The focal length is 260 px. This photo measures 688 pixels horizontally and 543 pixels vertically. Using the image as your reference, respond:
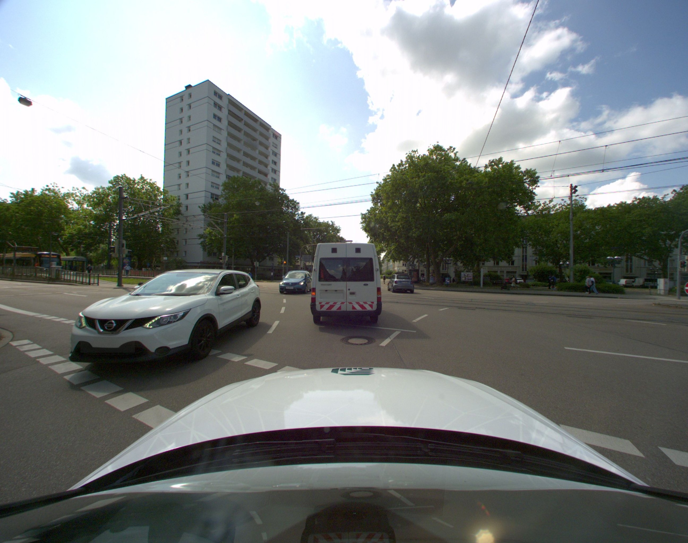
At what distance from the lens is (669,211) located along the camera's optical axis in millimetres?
43724

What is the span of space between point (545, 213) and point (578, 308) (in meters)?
55.3

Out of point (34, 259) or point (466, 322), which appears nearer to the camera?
point (466, 322)

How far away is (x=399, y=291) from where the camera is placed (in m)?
21.3

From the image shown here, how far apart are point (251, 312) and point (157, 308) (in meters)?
2.49

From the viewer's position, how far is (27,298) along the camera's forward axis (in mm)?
13204

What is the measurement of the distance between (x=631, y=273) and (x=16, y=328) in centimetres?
9744

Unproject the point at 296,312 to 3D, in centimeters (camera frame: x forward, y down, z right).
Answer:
(943, 153, -193)

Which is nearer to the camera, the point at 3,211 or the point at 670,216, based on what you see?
the point at 670,216

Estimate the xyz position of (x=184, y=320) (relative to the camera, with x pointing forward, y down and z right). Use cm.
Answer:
(426, 83, -271)

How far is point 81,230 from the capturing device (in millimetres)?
50047

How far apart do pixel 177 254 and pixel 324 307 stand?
230ft

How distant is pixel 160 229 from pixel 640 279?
101 m

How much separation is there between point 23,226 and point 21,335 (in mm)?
73673

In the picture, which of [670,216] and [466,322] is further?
[670,216]

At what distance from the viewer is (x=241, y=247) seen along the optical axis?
48669 millimetres

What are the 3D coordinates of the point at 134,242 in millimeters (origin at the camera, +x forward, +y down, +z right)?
(53217, -5619, -44319)

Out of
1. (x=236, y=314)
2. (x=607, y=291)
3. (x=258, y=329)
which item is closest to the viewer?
(x=236, y=314)

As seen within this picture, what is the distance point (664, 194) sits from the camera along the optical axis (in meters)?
44.3

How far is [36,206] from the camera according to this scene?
175ft

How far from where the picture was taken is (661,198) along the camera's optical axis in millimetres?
44083

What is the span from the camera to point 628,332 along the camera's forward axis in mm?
6726

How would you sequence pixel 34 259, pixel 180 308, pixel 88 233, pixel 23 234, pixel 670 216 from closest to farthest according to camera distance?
pixel 180 308 < pixel 34 259 < pixel 670 216 < pixel 88 233 < pixel 23 234
